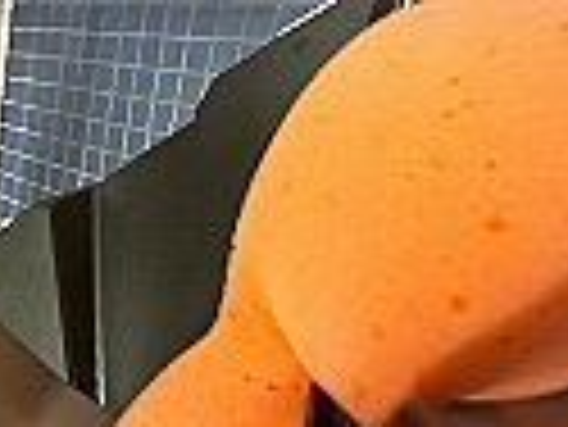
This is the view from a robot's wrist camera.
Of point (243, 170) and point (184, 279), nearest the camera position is point (243, 170).
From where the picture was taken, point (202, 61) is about 61.7 cm away.
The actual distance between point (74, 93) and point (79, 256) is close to 50.8 cm.
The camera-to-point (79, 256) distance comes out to 37.5 cm.
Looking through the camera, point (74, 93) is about 75.4 cm away.
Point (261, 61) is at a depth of 25.2 cm.
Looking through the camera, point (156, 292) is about 33.0 cm away.
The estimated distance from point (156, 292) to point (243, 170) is 14.2 cm.
